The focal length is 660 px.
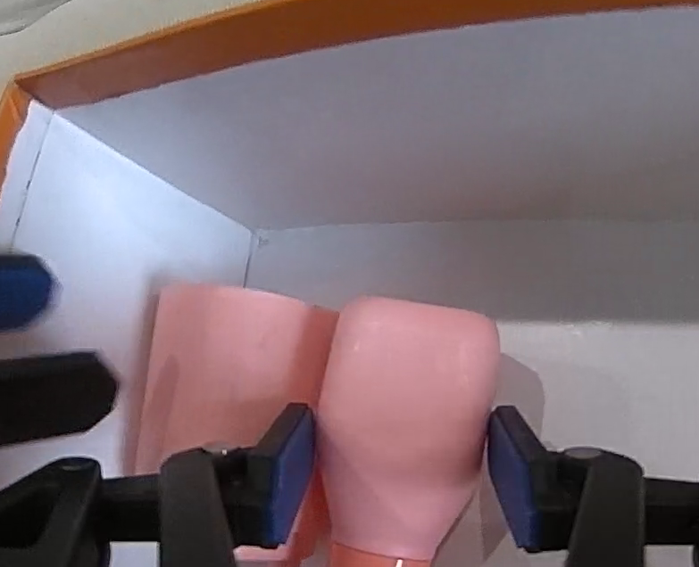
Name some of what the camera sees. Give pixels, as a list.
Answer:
- white box [593,127]

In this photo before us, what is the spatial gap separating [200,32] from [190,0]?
29.6 centimetres

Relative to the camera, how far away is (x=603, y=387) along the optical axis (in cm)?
17.5

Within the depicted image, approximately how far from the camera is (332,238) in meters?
0.224

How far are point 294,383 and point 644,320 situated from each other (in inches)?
3.88

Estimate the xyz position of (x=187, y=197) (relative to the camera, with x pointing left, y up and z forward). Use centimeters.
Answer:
(5.3, 2.8, 21.1)

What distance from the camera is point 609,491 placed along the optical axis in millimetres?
82

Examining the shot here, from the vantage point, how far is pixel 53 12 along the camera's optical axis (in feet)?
1.435

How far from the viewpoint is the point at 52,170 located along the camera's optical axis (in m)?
0.165

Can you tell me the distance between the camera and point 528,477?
0.098 m

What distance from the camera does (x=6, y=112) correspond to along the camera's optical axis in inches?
5.83

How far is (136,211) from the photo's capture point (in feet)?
0.633

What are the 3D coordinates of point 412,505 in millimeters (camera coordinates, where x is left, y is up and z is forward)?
(-12, -46, 131)
